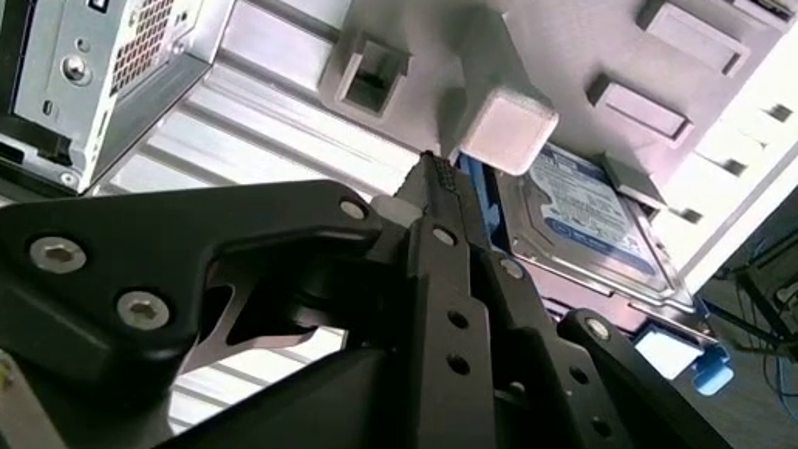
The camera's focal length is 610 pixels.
What's your best estimate of how long the grey moulded plastic block @ (662, 19) is? Roughly is fine.
roughly 6 cm
